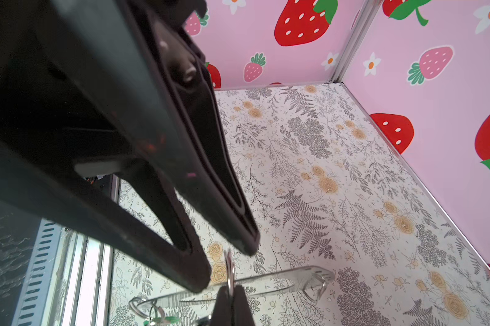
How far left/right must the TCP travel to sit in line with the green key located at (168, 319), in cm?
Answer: Maybe 9.7cm left.
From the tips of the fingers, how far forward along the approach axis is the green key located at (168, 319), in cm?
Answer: Something like 13.9cm.
